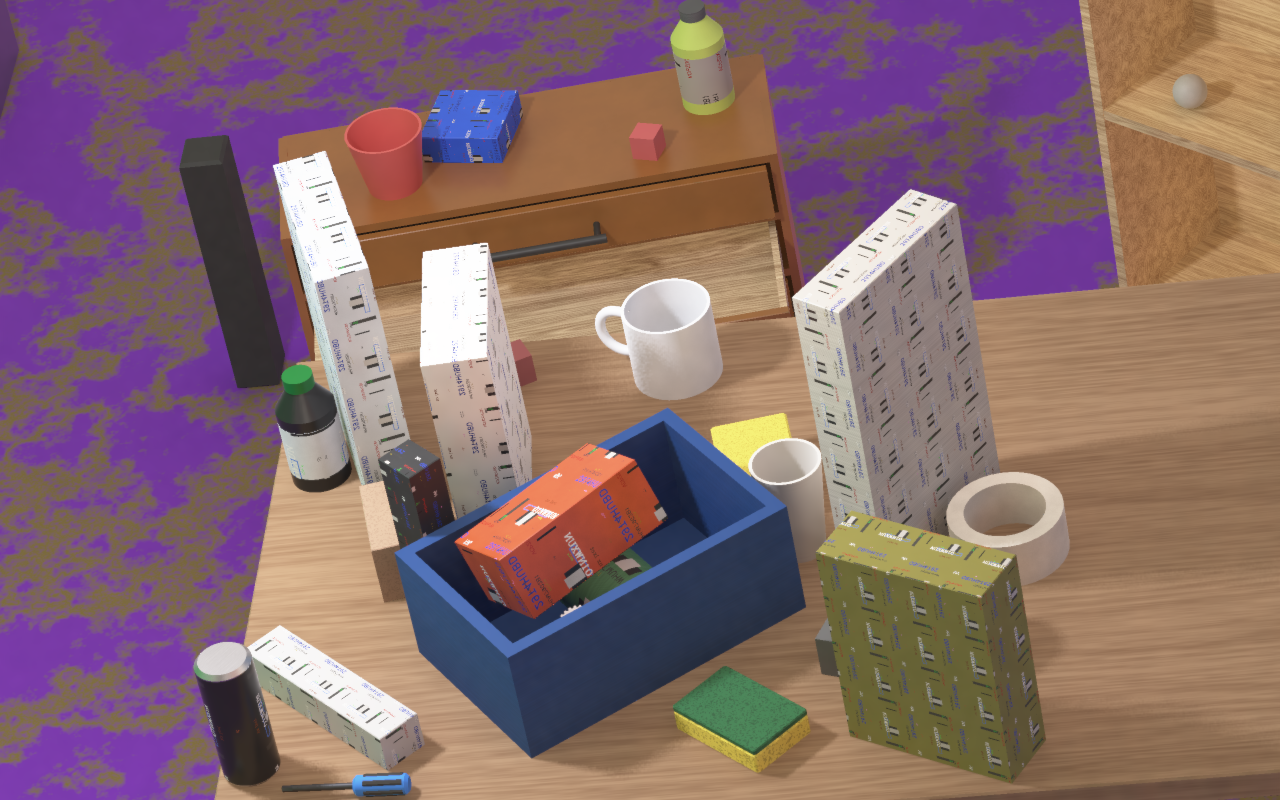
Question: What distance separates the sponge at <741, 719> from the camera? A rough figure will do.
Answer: 4.9 m

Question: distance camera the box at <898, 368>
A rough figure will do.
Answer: 5.0 m

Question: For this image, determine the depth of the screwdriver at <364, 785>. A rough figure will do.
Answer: 4.9 m

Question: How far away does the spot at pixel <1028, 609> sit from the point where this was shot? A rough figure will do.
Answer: 5.0 m

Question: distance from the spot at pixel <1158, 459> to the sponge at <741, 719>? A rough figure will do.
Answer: 0.5 m

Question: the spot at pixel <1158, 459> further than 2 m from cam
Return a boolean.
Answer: True

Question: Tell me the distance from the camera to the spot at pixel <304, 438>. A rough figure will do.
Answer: 5.3 m

